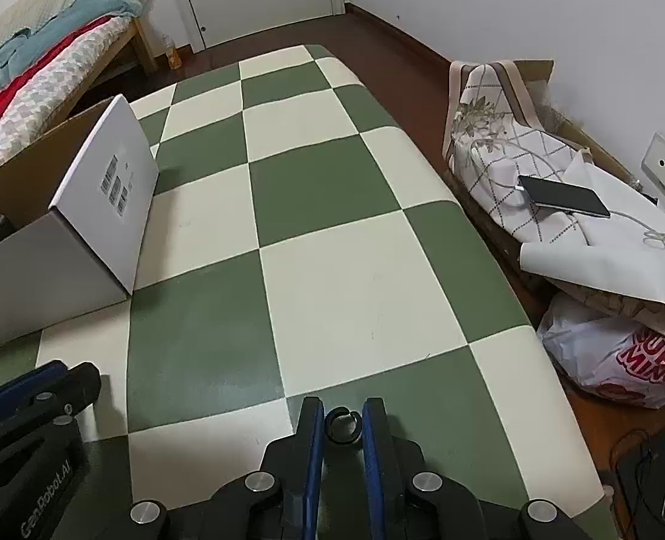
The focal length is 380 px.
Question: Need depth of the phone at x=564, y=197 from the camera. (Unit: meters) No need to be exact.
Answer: 0.50m.

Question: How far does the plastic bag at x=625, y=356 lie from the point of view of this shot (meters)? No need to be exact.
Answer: 0.40m.

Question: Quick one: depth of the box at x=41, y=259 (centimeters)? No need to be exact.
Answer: 14cm.

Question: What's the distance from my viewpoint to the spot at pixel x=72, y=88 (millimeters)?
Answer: 805mm.

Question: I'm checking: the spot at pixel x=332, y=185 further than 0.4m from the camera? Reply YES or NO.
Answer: NO.

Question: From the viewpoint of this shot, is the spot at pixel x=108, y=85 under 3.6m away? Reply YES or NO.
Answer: YES.

